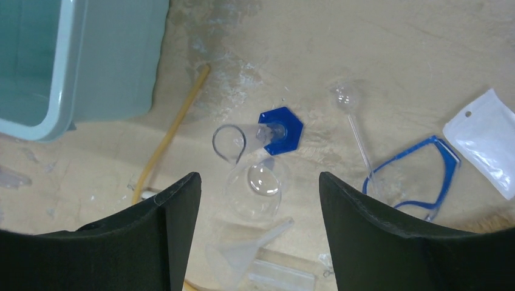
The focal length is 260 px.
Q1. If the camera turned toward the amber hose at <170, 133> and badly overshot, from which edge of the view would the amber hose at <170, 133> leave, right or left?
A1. right

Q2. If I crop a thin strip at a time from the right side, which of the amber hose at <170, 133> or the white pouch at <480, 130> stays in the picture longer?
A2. the amber hose

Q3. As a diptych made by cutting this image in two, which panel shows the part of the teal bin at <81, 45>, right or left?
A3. left

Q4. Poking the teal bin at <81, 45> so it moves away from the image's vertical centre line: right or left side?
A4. right

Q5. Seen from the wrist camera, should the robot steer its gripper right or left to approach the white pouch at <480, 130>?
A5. right

